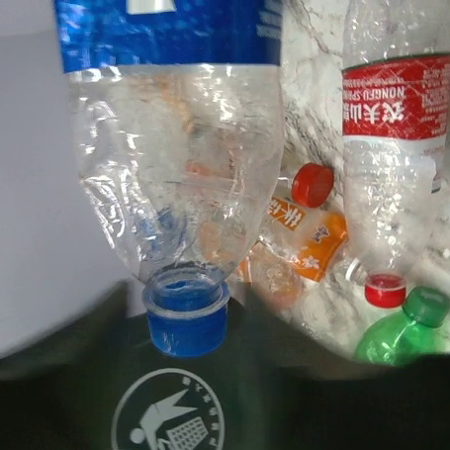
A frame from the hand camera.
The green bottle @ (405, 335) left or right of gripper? Right
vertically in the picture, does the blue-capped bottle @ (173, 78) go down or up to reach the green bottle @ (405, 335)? Down
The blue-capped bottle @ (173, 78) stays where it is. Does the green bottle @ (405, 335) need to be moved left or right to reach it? Left
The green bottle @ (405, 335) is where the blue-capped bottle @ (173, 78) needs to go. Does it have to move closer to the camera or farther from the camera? Farther
